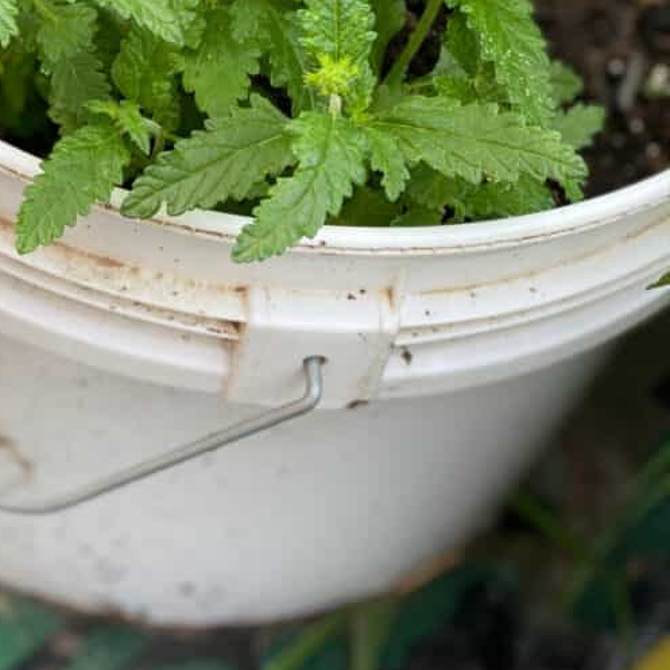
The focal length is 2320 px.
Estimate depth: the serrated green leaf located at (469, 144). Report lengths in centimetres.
Looks like 56.7 centimetres.
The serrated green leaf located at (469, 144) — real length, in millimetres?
About 54 millimetres.
